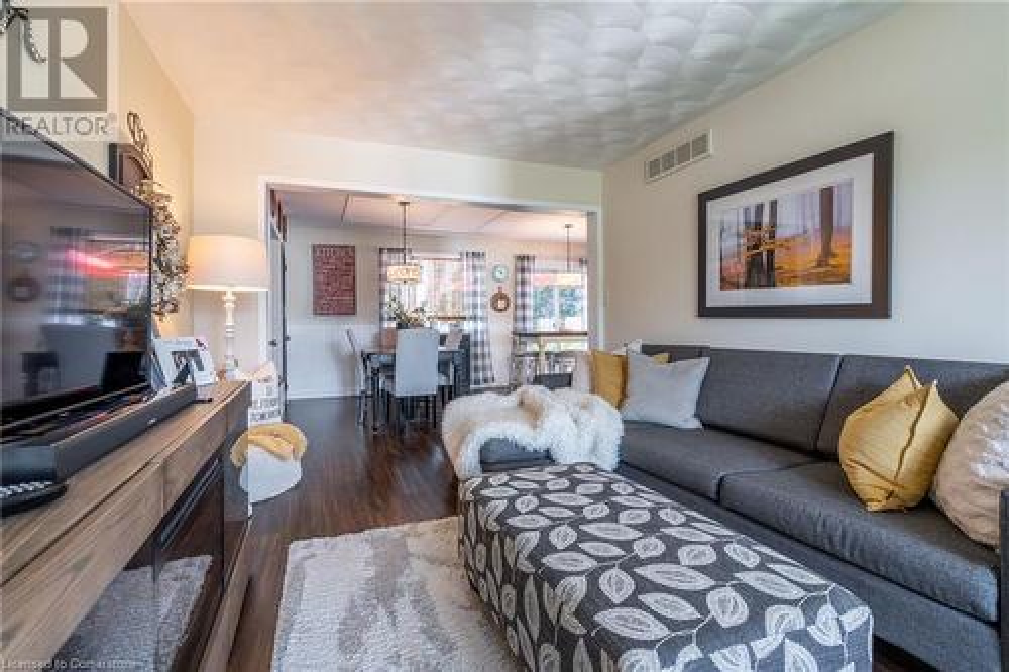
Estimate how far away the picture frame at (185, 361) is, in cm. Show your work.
Edge pixels: (157, 364), (214, 364)
Physical span ≈ 22.5 cm
Span in pixels = 214 - 157 = 57 px
Focal length ≈ 470 px
Distance from the camera = focal length × physical span / span in pixels = 470 × 22.5 / 57 = 185.5 cm
